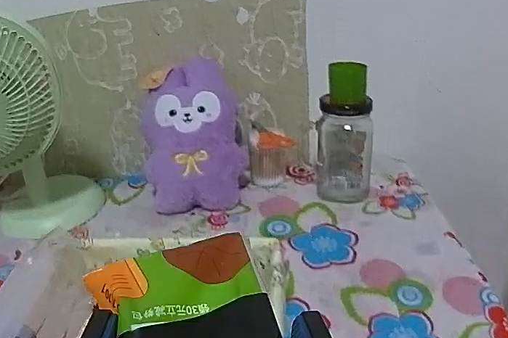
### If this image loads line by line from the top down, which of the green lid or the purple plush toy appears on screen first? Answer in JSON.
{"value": "the green lid"}

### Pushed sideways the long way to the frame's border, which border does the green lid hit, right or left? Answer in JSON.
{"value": "left"}

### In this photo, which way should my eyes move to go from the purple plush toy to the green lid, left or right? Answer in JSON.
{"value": "right"}

